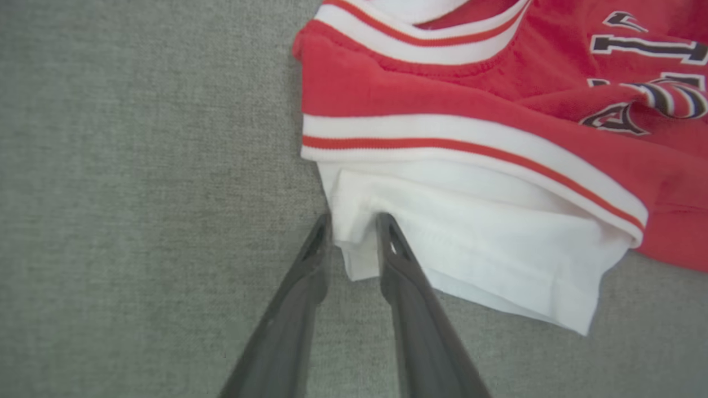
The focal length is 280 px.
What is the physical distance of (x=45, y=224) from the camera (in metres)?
0.080

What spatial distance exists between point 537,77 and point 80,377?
21.2 centimetres

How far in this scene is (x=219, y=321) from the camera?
0.091 meters

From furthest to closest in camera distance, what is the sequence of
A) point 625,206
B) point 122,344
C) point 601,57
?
1. point 601,57
2. point 625,206
3. point 122,344

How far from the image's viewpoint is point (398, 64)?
109 millimetres

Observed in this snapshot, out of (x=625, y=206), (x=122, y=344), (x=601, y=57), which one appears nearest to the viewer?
(x=122, y=344)

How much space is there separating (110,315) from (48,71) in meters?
0.082

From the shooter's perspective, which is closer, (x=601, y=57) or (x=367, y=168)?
(x=367, y=168)

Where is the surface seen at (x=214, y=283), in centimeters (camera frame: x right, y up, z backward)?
(-4.6, -2.8, -9.1)

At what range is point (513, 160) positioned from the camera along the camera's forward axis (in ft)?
0.366

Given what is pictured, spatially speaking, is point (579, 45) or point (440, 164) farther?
point (579, 45)

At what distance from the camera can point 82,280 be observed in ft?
0.270

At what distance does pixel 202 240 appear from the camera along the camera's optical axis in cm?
9.1

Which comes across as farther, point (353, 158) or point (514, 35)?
point (514, 35)

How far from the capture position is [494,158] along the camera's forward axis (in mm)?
110

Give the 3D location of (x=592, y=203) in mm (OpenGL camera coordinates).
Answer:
(102, -2, -117)

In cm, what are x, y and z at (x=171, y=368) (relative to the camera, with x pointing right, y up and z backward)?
(-5.9, -5.5, -8.8)

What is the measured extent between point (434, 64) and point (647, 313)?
0.175 meters

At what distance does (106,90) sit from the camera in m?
0.087

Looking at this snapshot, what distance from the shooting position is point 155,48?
3.62 inches

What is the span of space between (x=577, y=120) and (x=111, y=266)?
0.191 metres

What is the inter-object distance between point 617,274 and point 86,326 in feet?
0.742

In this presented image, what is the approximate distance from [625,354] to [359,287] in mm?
151
